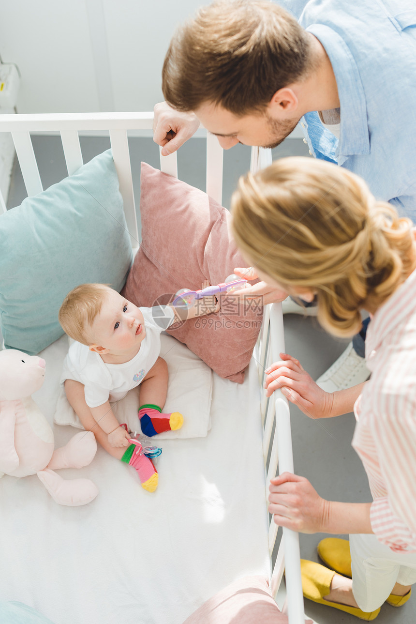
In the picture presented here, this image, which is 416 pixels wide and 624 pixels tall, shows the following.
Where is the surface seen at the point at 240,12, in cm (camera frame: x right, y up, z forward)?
(5, 44, 73)

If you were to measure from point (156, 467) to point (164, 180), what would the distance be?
671 millimetres

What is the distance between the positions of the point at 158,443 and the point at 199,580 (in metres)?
0.29

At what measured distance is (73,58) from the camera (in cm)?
182

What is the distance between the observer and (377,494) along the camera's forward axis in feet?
2.47

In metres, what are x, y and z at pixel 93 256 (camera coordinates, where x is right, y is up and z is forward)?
(-0.27, 0.13, 1.17)

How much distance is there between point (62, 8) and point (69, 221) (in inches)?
40.3

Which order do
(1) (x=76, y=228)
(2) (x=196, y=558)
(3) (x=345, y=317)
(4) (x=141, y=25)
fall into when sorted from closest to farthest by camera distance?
(3) (x=345, y=317)
(2) (x=196, y=558)
(1) (x=76, y=228)
(4) (x=141, y=25)

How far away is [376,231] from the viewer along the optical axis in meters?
0.53

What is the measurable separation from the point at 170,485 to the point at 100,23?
1563 millimetres

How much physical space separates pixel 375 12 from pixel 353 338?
804 millimetres

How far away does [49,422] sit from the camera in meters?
1.12

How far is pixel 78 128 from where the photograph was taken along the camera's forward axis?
1119 millimetres

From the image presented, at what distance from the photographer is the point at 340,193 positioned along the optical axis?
0.52 meters

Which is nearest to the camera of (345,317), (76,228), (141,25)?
(345,317)

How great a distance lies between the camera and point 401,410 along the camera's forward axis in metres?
0.52

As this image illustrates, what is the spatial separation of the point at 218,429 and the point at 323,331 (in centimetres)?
68

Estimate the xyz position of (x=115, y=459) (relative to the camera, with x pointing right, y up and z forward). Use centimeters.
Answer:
(-20, -32, 109)

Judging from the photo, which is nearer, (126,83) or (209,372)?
(209,372)

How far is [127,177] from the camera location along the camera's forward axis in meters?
1.23

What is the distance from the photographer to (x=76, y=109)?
1979 mm

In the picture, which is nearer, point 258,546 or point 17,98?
point 258,546
